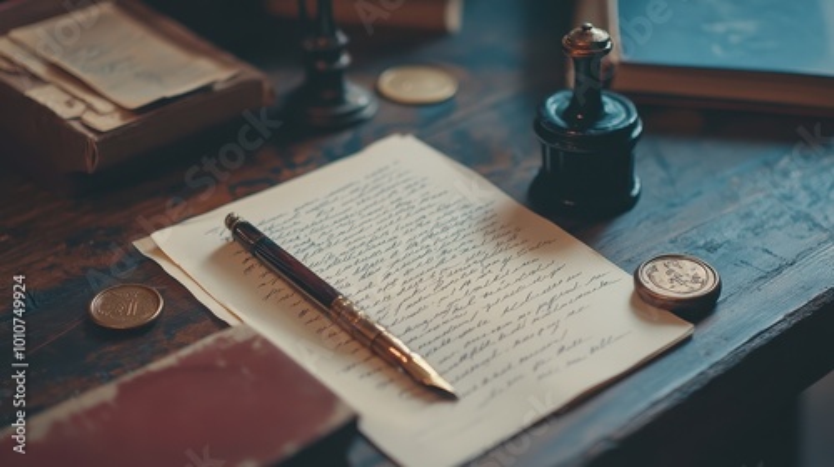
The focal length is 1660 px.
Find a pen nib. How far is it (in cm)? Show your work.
Position in the image: (429, 377)
Edge pixels: (411, 361), (456, 399)
Span in the image = √((456 − 411)² + (399 − 361)²) = 59 px
Actual span ≈ 2.3 cm
Depth = focal length × actual span ÷ span in the image = 1660 × 2.3 ÷ 59 = 64.7 cm
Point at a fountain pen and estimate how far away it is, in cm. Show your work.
Position in the image: (337, 306)
Edge pixels: (226, 217), (456, 397)
Span in the image = √((456 − 226)² + (397 − 217)²) = 292 px
Actual span ≈ 12.0 cm
Depth = focal length × actual span ÷ span in the image = 1660 × 12.0 ÷ 292 = 68.2 cm
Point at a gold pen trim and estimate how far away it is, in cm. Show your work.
Position in the image: (387, 346)
Edge pixels: (331, 304), (456, 397)
Span in the image = √((456 − 331)² + (397 − 304)²) = 156 px
Actual span ≈ 6.2 cm
Depth = focal length × actual span ÷ span in the image = 1660 × 6.2 ÷ 156 = 66.0 cm
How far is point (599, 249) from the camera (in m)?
0.73
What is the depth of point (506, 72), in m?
0.88
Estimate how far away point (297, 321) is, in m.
0.69
